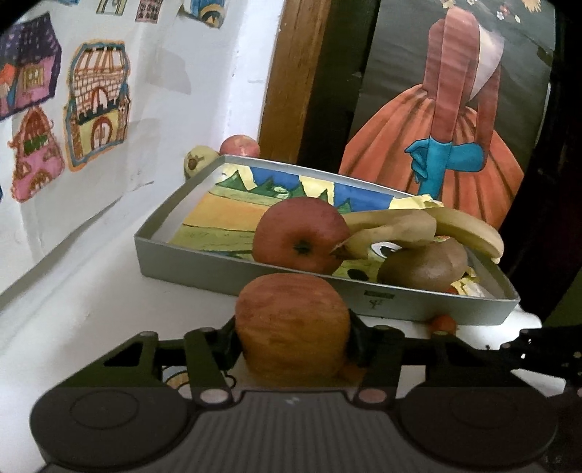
is the pale fruit at (198, 160) more distant from the lens than the reddish-orange apple at (291, 324)
(yes/no)

yes

the grey tray at (218, 262) or the red fruit at (240, 146) nearer to camera

the grey tray

How far away from the viewer does the surface at (136, 268) sit, in centimetres?

~19.7 cm

how much further is the surface at (295, 276) than the surface at (272, 332) from the cam
Answer in centimetres.

~2.4 cm

depth check: the surface at (241, 324) beyond the surface at (217, 95)? (yes/no)

no

